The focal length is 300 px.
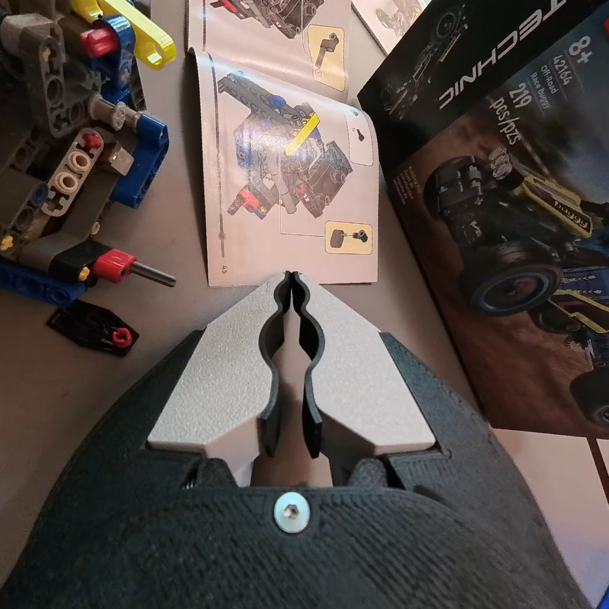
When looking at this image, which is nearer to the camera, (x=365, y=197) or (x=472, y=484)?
(x=472, y=484)

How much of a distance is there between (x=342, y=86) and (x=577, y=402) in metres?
0.238

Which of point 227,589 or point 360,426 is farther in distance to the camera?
point 360,426

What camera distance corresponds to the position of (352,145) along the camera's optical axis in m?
0.175

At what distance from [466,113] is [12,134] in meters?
0.200

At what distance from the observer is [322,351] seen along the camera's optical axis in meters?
0.088

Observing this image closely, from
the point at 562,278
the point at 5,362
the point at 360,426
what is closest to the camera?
the point at 360,426

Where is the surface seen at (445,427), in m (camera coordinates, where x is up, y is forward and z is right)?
(-0.027, 0.069, 0.031)

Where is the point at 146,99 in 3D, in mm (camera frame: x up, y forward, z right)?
(97, 139, -75)

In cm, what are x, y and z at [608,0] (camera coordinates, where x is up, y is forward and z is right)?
(12.0, 12.2, 11.9)

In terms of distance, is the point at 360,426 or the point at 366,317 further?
the point at 366,317

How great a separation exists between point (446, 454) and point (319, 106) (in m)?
0.178

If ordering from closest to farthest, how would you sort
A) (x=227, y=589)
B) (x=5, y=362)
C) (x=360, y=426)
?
(x=227, y=589) < (x=360, y=426) < (x=5, y=362)

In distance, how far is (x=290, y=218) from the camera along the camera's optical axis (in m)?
0.158

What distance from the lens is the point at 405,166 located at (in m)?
0.205

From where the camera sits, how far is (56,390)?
99 mm

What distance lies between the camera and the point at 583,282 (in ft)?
0.503

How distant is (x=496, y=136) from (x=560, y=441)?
10.07 inches

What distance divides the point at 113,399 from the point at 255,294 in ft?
0.208

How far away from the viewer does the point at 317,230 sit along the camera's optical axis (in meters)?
0.166

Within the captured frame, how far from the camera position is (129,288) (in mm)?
118

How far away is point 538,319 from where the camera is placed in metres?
0.172

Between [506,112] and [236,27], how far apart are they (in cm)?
15.5
